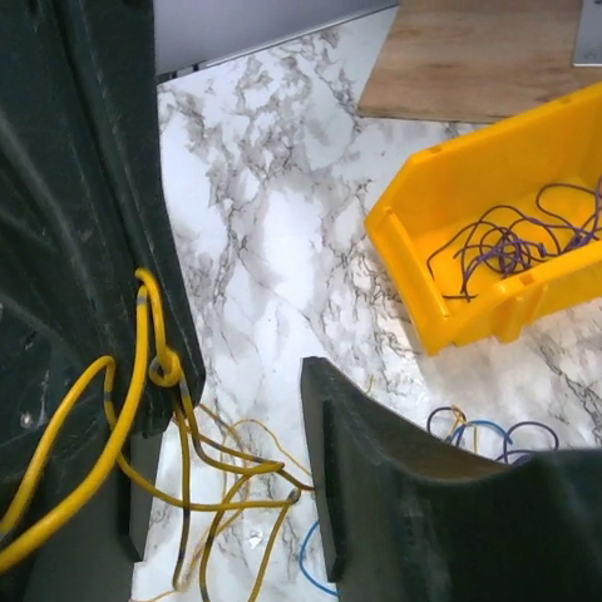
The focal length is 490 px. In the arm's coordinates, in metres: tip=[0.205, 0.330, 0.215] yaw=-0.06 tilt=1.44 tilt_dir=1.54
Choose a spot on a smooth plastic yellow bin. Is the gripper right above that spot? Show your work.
Smooth plastic yellow bin: pixel (596, 128)
Spot straight below the gripper: (232, 368)
Offset right in the image ~ 0.216 m
Offset up in the image ~ 0.212 m
Image right, in the arm's axes = (cos(yaw), sin(yaw)) = (cos(-0.06), sin(-0.06)) = (0.998, -0.060)
Image up, in the arm's axes = (-sin(yaw), cos(yaw)) = (0.060, 0.998)
Move = offset right * image right + offset up * image up = 0.216 * (0.998, -0.060) + 0.212 * (0.060, 0.998) = (0.228, 0.199) m
Target = tip + move = (0.205, 0.330) + (0.228, 0.199) = (0.433, 0.529) m
Distance to move = sqrt(0.228**2 + 0.199**2) = 0.303 m
Lined up (within 0.02 m)? 0.303 >= 0.02, so no
